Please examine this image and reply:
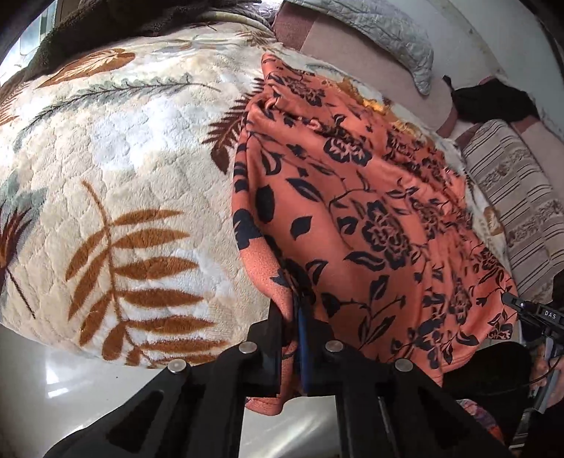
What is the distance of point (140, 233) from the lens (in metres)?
0.121

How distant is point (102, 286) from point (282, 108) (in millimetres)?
230

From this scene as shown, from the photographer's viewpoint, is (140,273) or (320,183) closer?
(140,273)

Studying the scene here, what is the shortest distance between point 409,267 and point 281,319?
165 millimetres

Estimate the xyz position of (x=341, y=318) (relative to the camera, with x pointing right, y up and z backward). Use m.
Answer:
(0.044, -0.066, -0.155)

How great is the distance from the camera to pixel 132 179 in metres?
0.132

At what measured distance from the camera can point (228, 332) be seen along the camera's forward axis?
13.1 cm

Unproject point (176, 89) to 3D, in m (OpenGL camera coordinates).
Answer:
(-0.116, 0.156, -0.195)

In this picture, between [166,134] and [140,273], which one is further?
[166,134]

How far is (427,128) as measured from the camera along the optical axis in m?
0.634

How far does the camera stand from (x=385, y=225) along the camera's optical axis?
20.9cm

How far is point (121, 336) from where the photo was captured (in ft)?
0.343

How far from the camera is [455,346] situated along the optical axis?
0.177 meters

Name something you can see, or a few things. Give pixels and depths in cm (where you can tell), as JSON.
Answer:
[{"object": "striped cushion", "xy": [515, 190]}, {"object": "leaf-print blanket", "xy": [120, 183], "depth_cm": 12.7}, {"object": "grey quilted pillow", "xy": [379, 24]}, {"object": "orange floral garment", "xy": [361, 220], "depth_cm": 19.8}]

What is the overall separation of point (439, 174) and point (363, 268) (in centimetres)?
32.3

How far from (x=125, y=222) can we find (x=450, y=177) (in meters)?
0.511

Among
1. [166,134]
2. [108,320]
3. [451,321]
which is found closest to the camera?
[108,320]

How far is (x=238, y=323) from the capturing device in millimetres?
135
